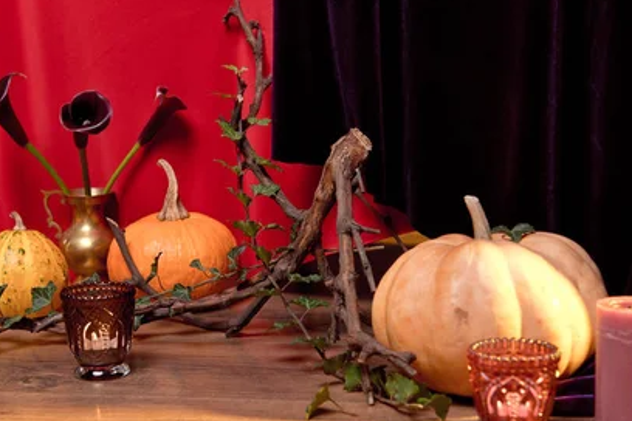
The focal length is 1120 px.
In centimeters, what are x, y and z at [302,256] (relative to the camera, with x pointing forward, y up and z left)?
(145, -6, 2)

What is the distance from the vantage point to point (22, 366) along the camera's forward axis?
135 cm

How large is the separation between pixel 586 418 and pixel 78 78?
3.34 ft

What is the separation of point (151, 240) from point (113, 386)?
0.40m

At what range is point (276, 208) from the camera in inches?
66.9

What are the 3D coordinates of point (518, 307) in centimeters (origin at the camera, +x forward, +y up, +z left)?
(115, -10, -21)

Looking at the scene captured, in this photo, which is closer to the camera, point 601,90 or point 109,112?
point 601,90

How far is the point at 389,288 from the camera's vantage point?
1.23m

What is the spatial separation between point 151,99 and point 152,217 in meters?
0.21

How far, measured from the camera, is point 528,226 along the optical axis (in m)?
1.27

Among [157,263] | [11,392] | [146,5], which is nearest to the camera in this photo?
[11,392]

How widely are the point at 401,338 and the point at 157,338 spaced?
1.37 ft

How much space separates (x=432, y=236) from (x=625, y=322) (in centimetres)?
50

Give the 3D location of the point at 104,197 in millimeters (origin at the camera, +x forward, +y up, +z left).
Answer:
(1743, 21, 330)

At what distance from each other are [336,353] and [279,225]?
34cm

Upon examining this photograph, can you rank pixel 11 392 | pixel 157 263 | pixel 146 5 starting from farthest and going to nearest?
pixel 146 5 → pixel 157 263 → pixel 11 392

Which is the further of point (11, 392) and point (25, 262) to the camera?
point (25, 262)

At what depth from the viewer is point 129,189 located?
1816 millimetres

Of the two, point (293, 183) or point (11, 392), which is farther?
point (293, 183)

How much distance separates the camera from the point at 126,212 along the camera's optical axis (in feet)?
5.99

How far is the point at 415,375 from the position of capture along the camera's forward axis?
112 cm

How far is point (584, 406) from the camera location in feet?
3.78

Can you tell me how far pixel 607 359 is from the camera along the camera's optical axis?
110 cm
